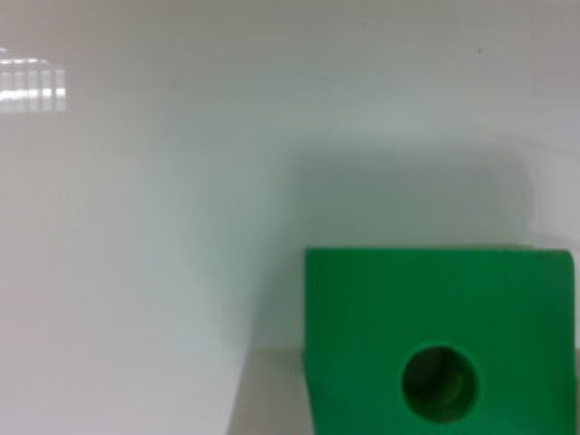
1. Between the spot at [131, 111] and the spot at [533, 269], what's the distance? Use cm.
About 11 centimeters.
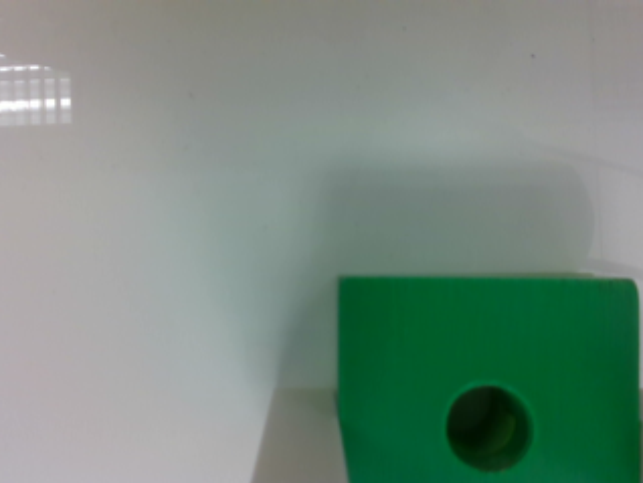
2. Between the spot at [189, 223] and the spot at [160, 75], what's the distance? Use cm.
About 4 centimeters.
